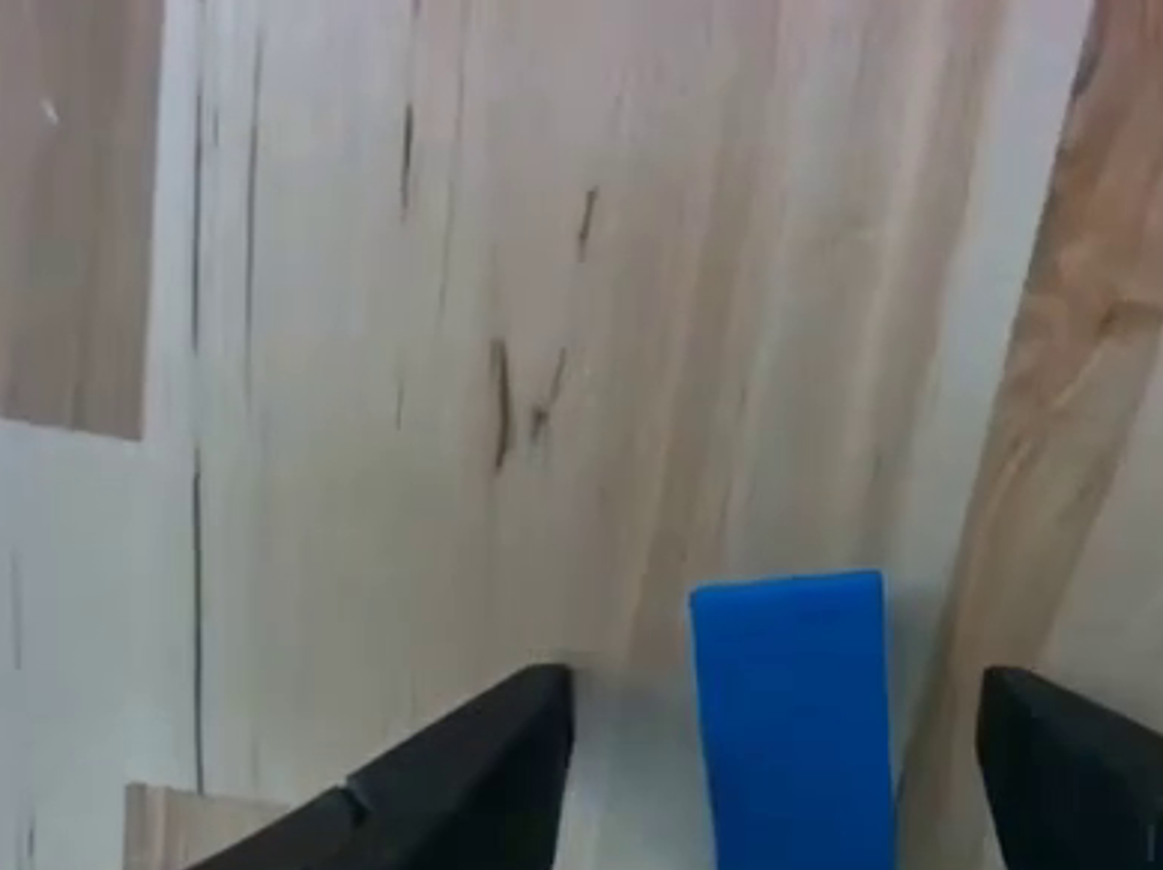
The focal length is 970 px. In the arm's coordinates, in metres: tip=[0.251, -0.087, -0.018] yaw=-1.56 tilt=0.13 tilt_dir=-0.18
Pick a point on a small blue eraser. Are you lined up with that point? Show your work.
Small blue eraser: pixel (793, 769)
Going straight down, the gripper lands at: (792, 714)
Error right in the picture ~ 0.000 m
Error up in the picture ~ -0.006 m
Picture right, in the arm's axes = (cos(yaw), sin(yaw)) = (cos(-1.56), sin(-1.56)) = (0.011, -1.000)
Picture up, in the arm's axes = (-sin(yaw), cos(yaw)) = (1.000, 0.011)
Move = error right * picture right + error up * picture up = 0.000 * (0.011, -1.000) + (-0.006) * (1.000, 0.011) = (-0.006, 0.000) m
Goal = tip + move = (0.251, -0.087) + (-0.006, 0.000) = (0.245, -0.087) m
Distance to move = sqrt((-0.006)**2 + 0.000**2) = 0.006 m
Lined up (within 0.02 m)? 0.006 < 0.02, so yes
